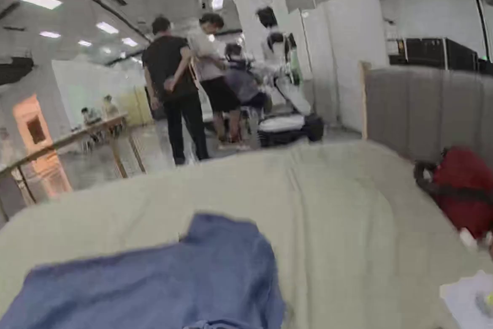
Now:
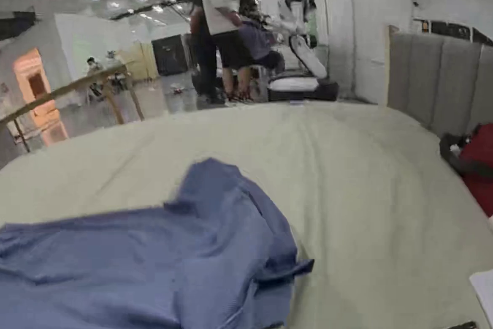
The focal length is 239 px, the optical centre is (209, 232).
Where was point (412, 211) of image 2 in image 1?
[386, 239]
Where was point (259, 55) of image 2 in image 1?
[247, 97]
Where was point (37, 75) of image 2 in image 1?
[36, 120]
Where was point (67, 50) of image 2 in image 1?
[64, 95]
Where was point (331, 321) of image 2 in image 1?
out of view
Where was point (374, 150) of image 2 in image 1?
[353, 187]
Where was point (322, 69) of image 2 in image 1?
[307, 105]
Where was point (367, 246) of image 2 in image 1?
[345, 275]
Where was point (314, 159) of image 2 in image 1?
[300, 203]
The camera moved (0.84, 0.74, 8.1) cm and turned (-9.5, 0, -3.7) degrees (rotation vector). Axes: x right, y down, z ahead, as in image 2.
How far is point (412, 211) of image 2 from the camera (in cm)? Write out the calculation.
In image 1: (386, 239)
Lens distortion: too large to triangulate
Estimated depth ≈ 30.6 cm
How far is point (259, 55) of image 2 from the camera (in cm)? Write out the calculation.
In image 1: (247, 97)
Lens distortion: too large to triangulate
Estimated depth ≈ 214.6 cm
